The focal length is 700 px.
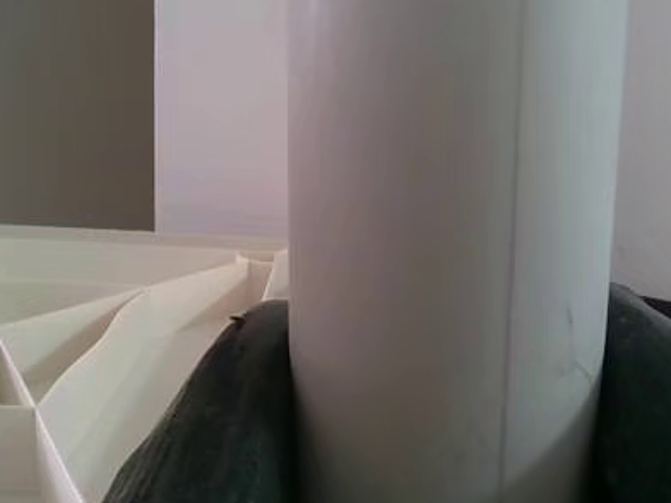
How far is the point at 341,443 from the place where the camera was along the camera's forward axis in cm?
6.7

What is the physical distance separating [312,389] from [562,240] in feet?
0.09

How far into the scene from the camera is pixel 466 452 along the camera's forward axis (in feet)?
0.20

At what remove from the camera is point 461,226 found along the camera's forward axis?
6.0 cm

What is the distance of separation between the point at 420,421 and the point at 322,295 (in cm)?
1.5

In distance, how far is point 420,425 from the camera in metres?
0.06

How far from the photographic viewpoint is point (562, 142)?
0.06m

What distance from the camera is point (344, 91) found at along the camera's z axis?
0.06 metres

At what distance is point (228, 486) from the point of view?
0.06 metres

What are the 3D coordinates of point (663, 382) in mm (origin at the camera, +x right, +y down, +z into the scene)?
(31, 12, 63)

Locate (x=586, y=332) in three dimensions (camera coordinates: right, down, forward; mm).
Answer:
(24, 8, 65)

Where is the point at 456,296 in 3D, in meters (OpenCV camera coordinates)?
(0.011, 0.004, 0.061)

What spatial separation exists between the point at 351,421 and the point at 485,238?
22mm

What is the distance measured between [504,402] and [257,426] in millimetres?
23

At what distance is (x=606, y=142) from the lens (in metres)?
0.06

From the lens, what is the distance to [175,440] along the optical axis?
0.205 ft
